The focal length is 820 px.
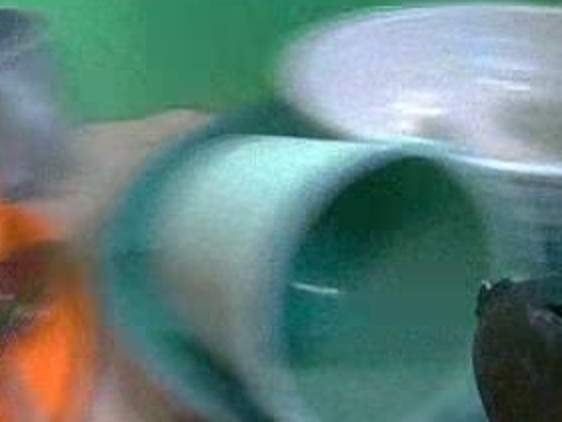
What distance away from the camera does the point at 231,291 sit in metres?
0.214

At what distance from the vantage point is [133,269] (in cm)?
29.4

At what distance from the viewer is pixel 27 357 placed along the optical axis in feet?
0.905

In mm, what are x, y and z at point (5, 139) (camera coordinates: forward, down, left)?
(338, -31, 118)

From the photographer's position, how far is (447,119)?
365 mm

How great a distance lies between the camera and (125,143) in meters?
0.423

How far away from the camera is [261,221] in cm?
20.7

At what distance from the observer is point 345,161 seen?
20.9 centimetres

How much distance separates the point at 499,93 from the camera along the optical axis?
1.208 ft

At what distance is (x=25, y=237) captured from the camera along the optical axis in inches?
13.30

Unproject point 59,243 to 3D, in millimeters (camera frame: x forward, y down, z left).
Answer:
(347, 14, 96)
